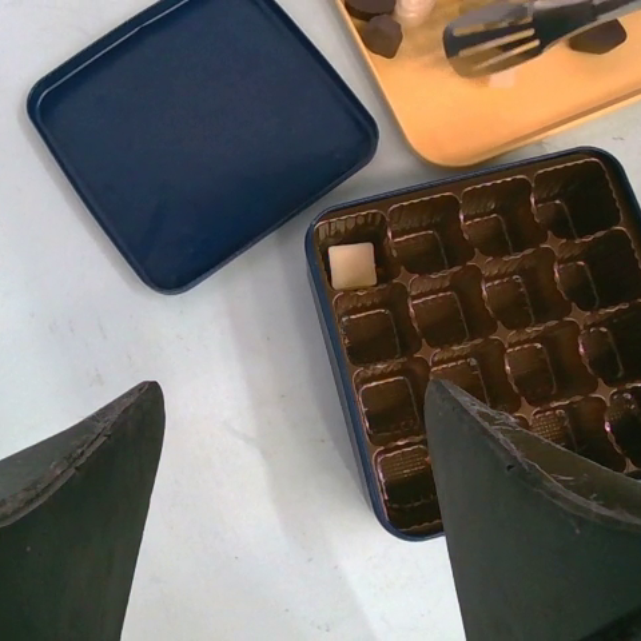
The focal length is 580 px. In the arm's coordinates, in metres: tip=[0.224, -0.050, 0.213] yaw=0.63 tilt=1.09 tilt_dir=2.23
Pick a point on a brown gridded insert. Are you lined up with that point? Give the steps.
Brown gridded insert: pixel (516, 307)
Where the gripper would land if it went straight down: (313, 420)
Offset right in the image ≈ 0.123 m
Offset up in the image ≈ 0.065 m
Image right, in the arm's axes = (cos(yaw), sin(yaw)) = (cos(0.63), sin(0.63)) = (0.808, 0.589)
Image up, in the arm's axes = (-sin(yaw), cos(yaw)) = (-0.589, 0.808)
Move = offset right × image right + offset up × image up = 0.123 × (0.808, 0.589) + 0.065 × (-0.589, 0.808) = (0.061, 0.125) m
Goal = tip + move = (0.224, -0.050) + (0.061, 0.125) = (0.285, 0.075) m
Length of the move = √(0.061² + 0.125²) = 0.139 m
Lined up (within 0.02 m)? 0.139 ≥ 0.02, so no
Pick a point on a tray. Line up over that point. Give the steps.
Tray: pixel (465, 119)
Where the gripper would land if it went straight down: (313, 420)
Offset right in the image ≈ 0.105 m
Offset up in the image ≈ 0.200 m
Image right, in the arm's axes = (cos(yaw), sin(yaw)) = (cos(0.63), sin(0.63)) = (0.808, 0.589)
Image up, in the arm's axes = (-sin(yaw), cos(yaw)) = (-0.589, 0.808)
Move = offset right × image right + offset up × image up = 0.105 × (0.808, 0.589) + 0.200 × (-0.589, 0.808) = (-0.033, 0.223) m
Goal = tip + move = (0.224, -0.050) + (-0.033, 0.223) = (0.191, 0.173) m
Length of the move = √((-0.033)² + 0.223²) = 0.225 m
Lined up already (within 0.02 m)? 0.225 ≥ 0.02, so no
